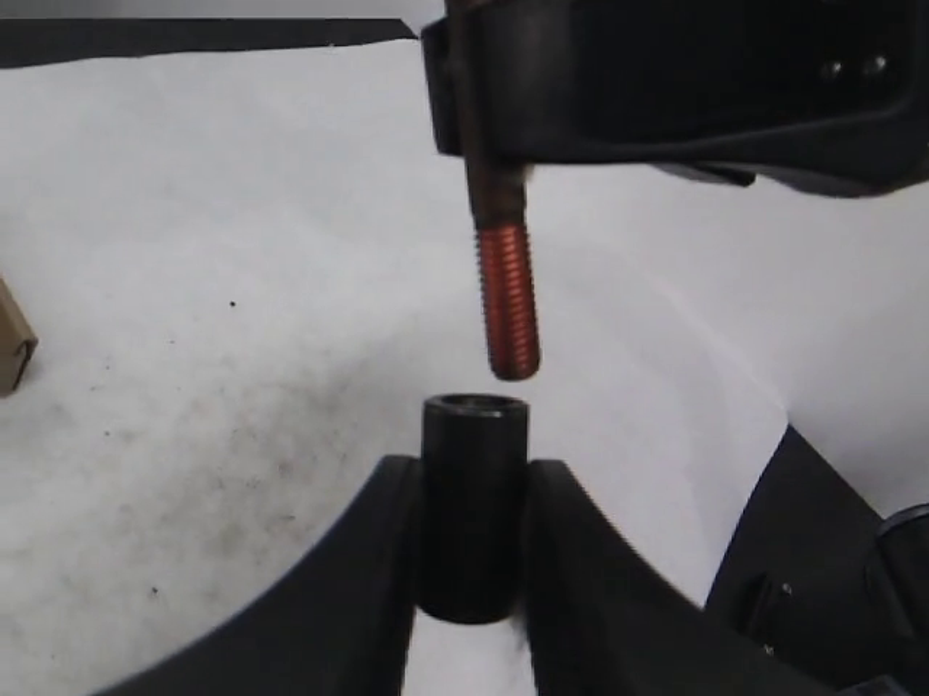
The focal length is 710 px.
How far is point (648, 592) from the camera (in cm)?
7.8
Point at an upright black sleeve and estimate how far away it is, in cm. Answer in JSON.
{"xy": [473, 502], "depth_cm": 11.0}
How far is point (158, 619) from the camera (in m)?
0.324
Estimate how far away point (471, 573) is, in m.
0.110
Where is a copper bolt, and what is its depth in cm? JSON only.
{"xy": [505, 306], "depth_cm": 11.7}
